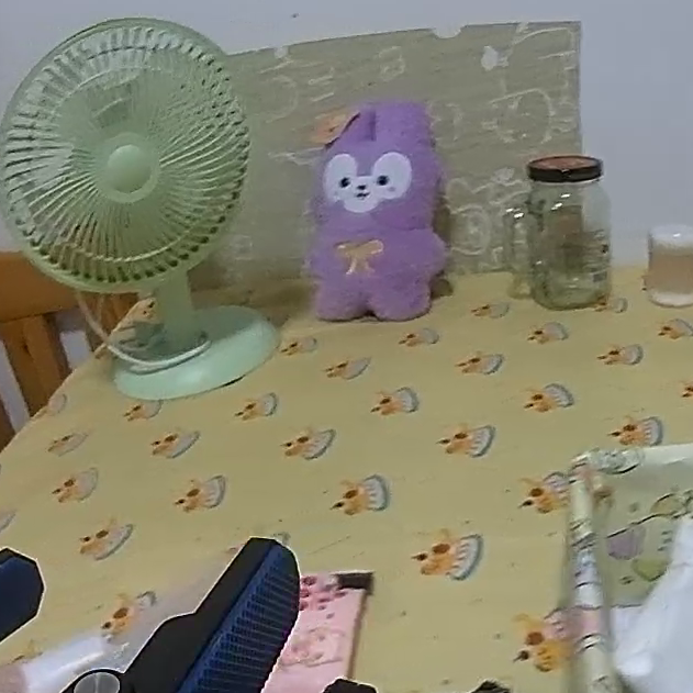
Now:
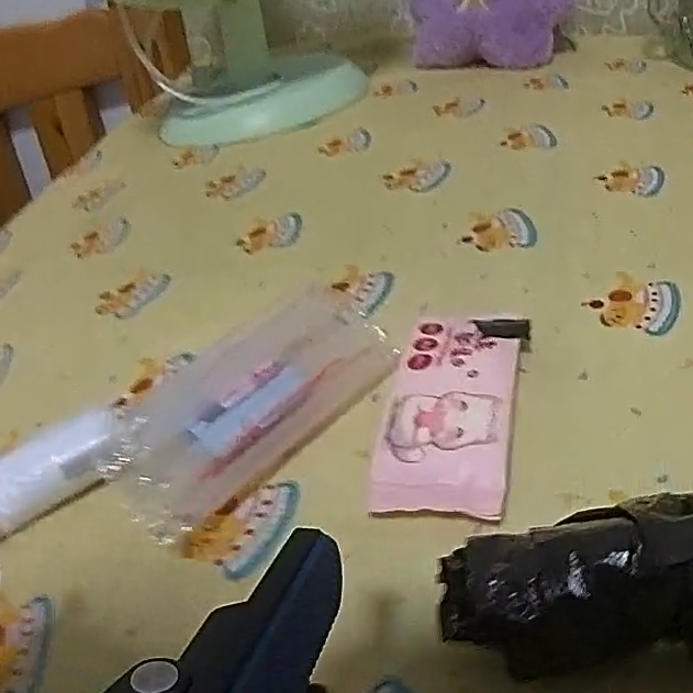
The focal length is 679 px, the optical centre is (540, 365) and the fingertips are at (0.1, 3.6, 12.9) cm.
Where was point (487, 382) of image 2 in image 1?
[338, 621]
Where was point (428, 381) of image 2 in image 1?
[303, 620]
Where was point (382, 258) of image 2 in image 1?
[279, 520]
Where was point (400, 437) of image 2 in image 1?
[284, 658]
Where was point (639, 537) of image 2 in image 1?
out of view
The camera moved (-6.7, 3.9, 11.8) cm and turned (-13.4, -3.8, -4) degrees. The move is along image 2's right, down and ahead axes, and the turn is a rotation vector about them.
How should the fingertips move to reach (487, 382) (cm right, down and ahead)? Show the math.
In image 1: (338, 621)
Lens distortion: too large to triangulate
Depth by eye ≈ 21.5 cm
Right of the camera = (x − centre x) × depth / focal length = (487 − 540) × 21.5 / 679 = -1.7 cm
Down from the camera = (y − centre y) × depth / focal length = (382 − 365) × 21.5 / 679 = 0.5 cm
Offset = (right, down, depth) − fingertips = (-1.7, 0.5, 21.5) − (0.1, 3.6, 12.9) = (-1.8, -3.1, 8.6) cm
Would the fingertips close on that exact spot? no
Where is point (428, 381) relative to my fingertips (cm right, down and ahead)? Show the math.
In image 1: (303, 620)
Lens distortion: too large to triangulate
Depth by eye ≈ 21.6 cm
Right of the camera = (x − centre x) × depth / focal length = (428 − 540) × 21.6 / 679 = -3.6 cm
Down from the camera = (y − centre y) × depth / focal length = (381 − 365) × 21.6 / 679 = 0.5 cm
Offset = (right, down, depth) − fingertips = (-3.6, 0.5, 21.6) − (0.1, 3.6, 12.9) = (-3.7, -3.1, 8.7) cm
Would the fingertips close on that exact spot? no
